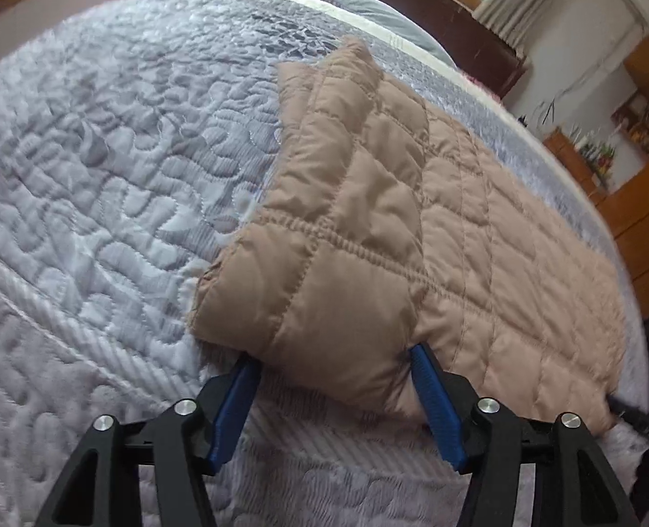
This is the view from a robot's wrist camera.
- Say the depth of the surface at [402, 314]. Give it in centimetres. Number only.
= 12
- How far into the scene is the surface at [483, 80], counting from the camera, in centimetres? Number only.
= 207
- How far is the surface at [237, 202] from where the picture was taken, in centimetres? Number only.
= 16
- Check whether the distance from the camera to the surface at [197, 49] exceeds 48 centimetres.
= no
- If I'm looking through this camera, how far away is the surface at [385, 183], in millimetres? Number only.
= 152
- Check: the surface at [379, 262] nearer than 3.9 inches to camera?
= no
